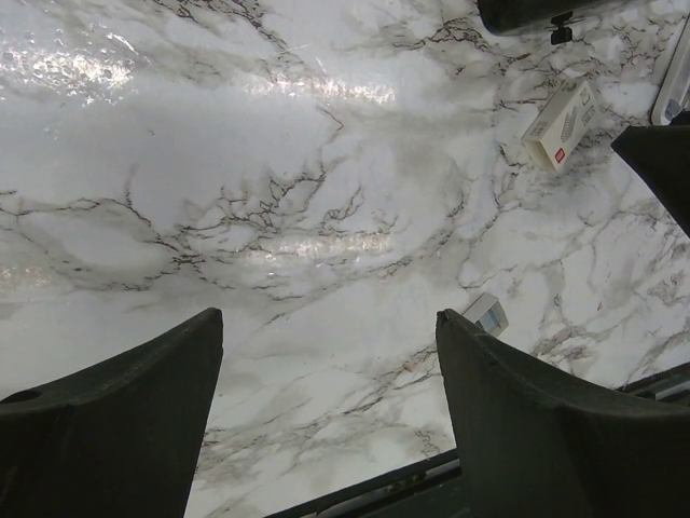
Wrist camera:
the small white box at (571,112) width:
35 mm.
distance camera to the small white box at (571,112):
280 mm.
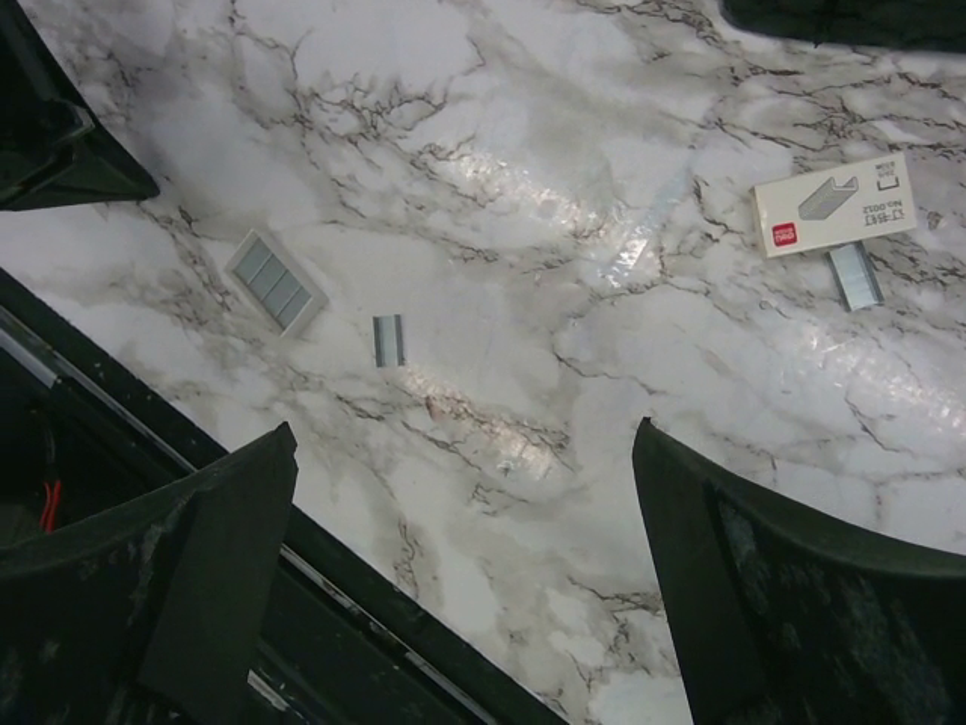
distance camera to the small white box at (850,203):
230 mm.
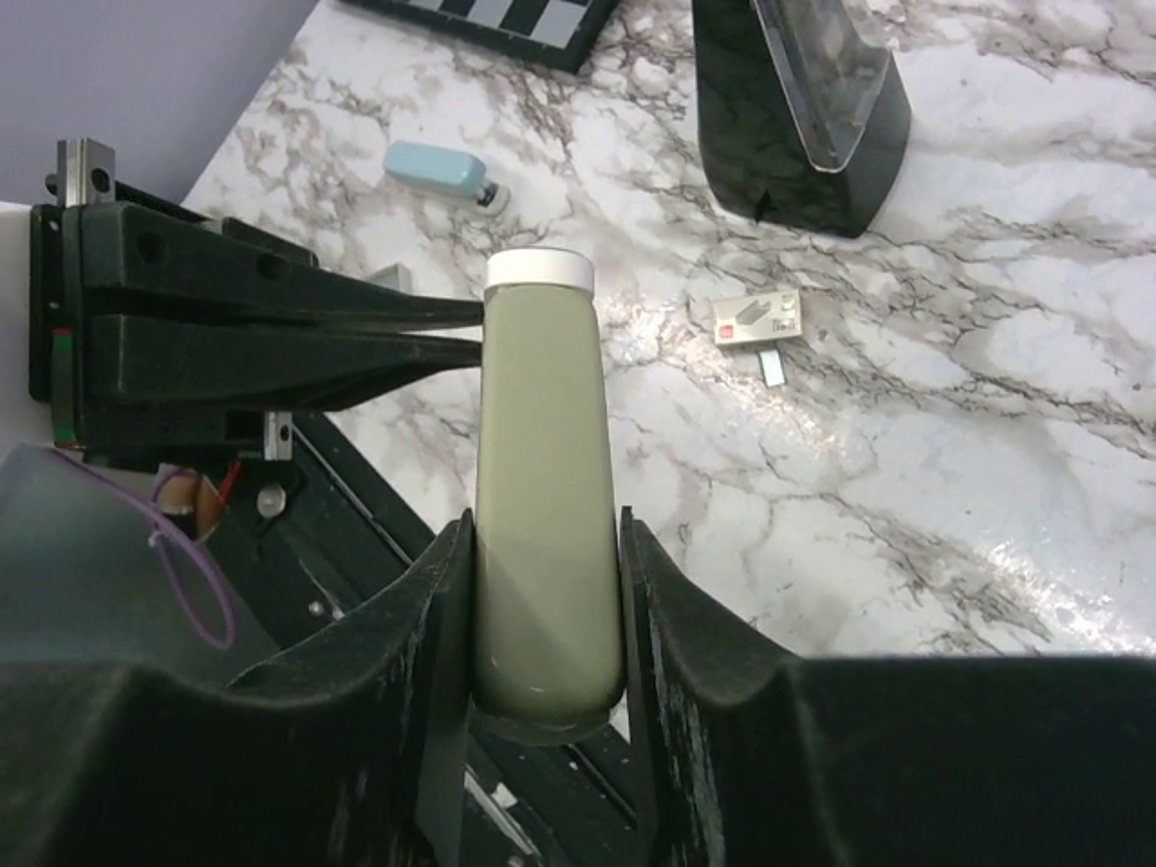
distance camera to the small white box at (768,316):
443 mm.
